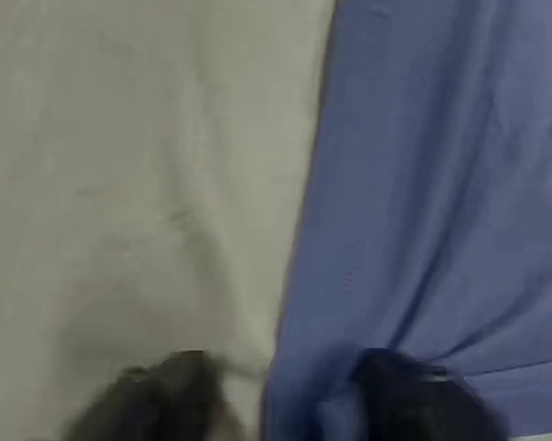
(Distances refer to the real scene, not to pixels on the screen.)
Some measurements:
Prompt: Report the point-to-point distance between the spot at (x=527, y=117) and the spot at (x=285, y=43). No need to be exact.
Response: That's roughly 114 millimeters.

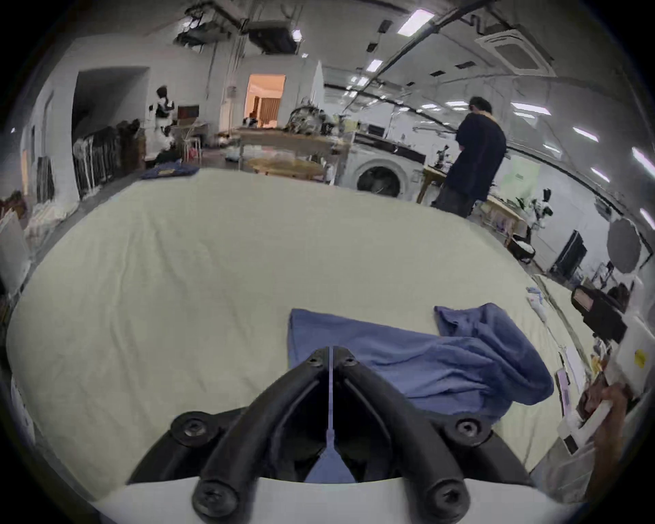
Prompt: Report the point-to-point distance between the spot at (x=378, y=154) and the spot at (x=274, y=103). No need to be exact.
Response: That's roughly 5501 millimeters.

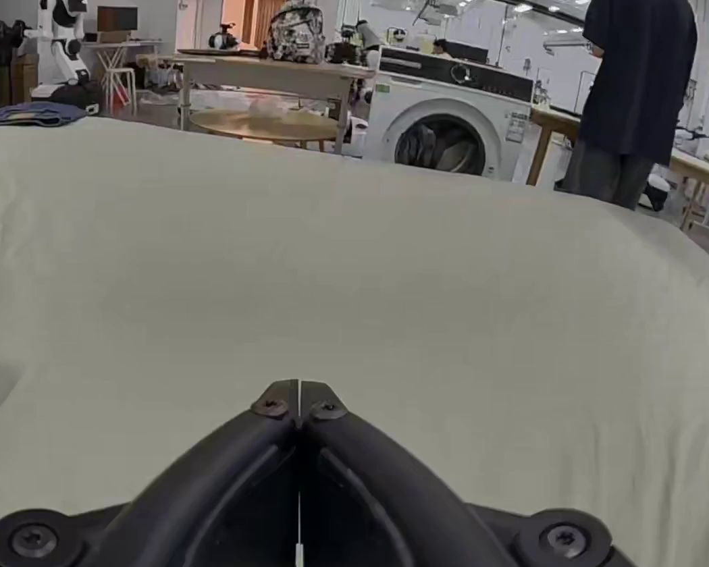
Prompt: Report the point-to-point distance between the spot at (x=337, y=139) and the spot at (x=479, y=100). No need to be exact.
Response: That's roughly 658 millimeters.

